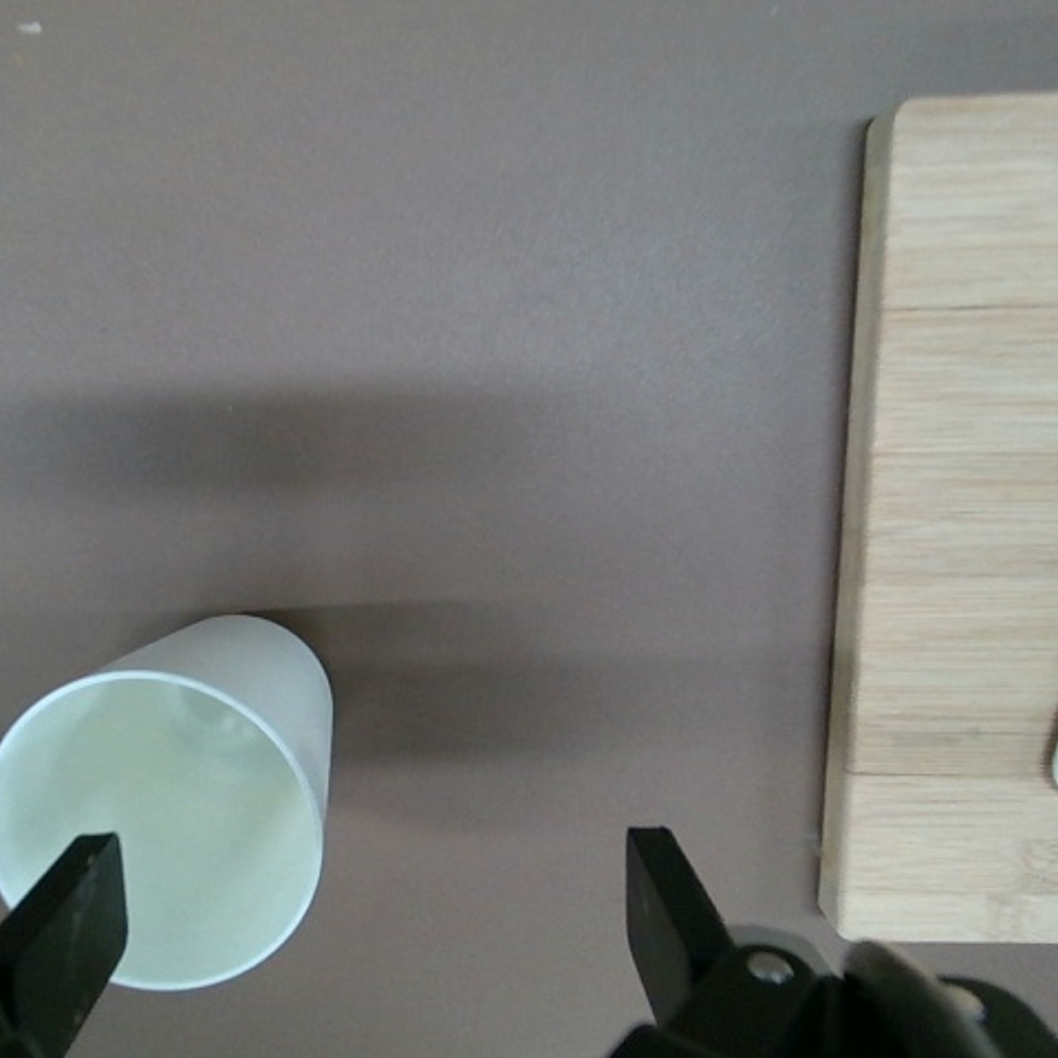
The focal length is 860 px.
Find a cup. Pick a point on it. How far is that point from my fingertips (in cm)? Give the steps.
Where the fingertips would meet: pixel (374, 843), depth ≈ 16.4 cm
Cup: pixel (192, 748), depth ≈ 26.2 cm
Ahead = object depth - fingertip depth = 26.2 - 16.4 = 9.8 cm
Right of the fingertips ≈ -6.2 cm
Down from the fingertips ≈ 0.7 cm
Distance = √(ahead² + right² + down²) = √(9.8² + (-6.2)² + 0.7²) = 11.6 cm
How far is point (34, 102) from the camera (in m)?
0.234
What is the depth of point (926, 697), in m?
0.238
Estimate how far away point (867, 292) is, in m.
0.227
